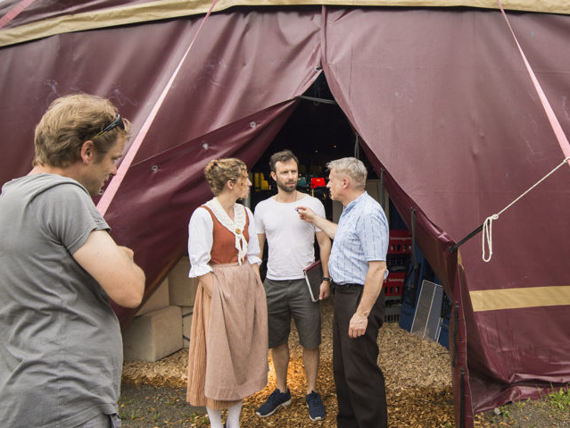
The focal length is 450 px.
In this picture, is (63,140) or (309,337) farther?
(309,337)

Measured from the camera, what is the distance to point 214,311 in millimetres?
2526

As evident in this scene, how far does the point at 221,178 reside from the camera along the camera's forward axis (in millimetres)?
2595

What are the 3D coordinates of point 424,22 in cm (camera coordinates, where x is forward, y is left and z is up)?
(314, -102, 139)

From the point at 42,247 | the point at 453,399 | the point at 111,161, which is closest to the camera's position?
the point at 42,247

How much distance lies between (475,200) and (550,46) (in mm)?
1326

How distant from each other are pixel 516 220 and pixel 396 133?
1074 millimetres

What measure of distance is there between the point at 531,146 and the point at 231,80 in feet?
7.35

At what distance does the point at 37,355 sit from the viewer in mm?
1135

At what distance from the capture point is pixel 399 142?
304cm

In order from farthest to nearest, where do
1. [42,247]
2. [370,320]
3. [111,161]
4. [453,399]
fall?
[453,399]
[370,320]
[111,161]
[42,247]

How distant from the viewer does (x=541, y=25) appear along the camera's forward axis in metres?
3.16

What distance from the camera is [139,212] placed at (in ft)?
9.72

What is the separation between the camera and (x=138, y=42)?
349cm

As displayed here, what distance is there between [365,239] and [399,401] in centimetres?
144

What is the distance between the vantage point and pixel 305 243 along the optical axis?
116 inches

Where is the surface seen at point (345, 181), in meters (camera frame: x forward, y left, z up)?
(2.48, -0.35, 0.18)

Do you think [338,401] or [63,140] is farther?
[338,401]

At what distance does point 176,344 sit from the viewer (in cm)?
392

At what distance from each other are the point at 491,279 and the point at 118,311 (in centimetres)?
260

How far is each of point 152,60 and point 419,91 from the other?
202 cm

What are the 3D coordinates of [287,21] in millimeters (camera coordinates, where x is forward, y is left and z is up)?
(3244, -25, 1414)
